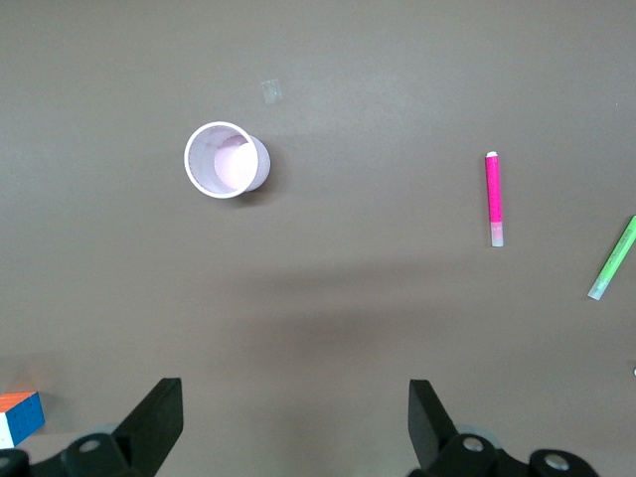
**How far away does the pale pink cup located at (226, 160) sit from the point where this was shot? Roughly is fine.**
55 cm

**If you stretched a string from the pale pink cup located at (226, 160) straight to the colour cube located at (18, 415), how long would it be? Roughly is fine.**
52 cm

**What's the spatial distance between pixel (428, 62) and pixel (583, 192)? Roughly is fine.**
28 cm

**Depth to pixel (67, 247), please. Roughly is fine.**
59 cm

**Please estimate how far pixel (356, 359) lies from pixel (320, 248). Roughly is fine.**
18 cm

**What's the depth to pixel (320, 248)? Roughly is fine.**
57 cm

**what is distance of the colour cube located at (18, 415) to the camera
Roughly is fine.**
60 cm

